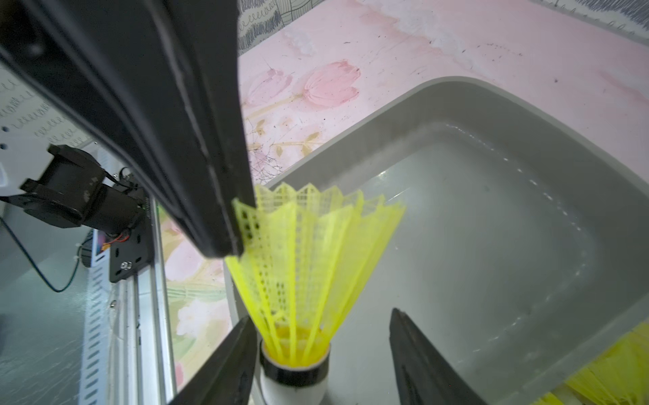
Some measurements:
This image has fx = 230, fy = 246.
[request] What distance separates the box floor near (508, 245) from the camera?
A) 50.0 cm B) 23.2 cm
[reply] B
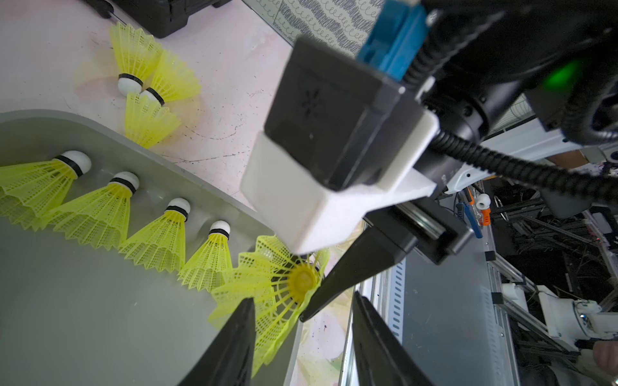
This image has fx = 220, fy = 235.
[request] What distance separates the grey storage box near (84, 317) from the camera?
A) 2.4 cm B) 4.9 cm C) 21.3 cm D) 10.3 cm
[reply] C
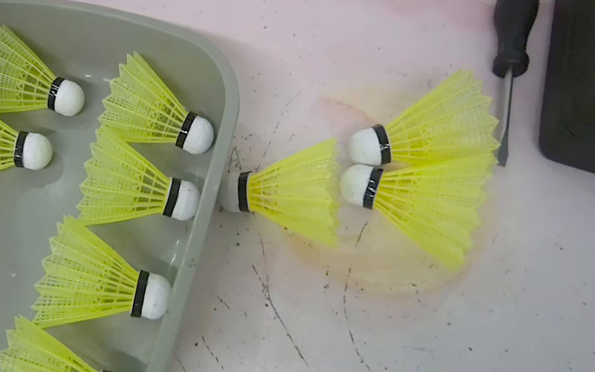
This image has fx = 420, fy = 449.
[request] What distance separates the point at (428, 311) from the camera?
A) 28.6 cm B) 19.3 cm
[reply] A
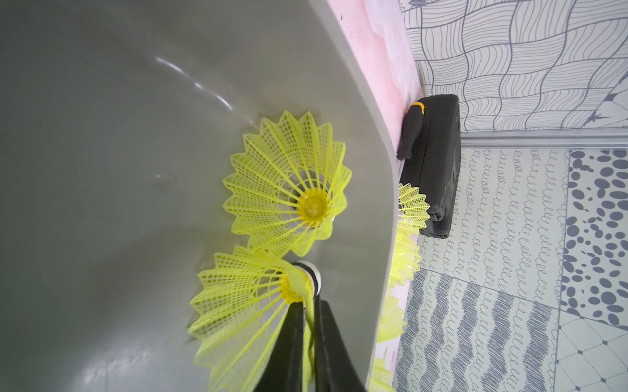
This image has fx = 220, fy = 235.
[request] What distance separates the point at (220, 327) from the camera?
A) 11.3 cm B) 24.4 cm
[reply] A
